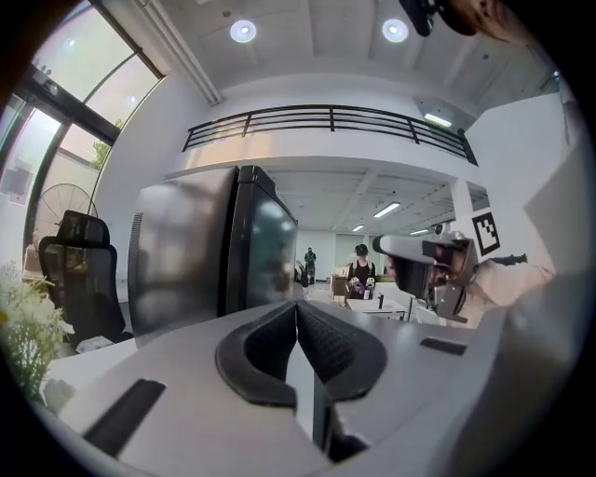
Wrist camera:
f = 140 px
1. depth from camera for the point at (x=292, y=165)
235.0 cm
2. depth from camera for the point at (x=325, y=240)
570.0 cm
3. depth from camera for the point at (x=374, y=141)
161.6 cm
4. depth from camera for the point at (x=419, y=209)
329.3 cm
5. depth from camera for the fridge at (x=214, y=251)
18.9 cm
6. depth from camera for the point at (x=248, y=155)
184.3 cm
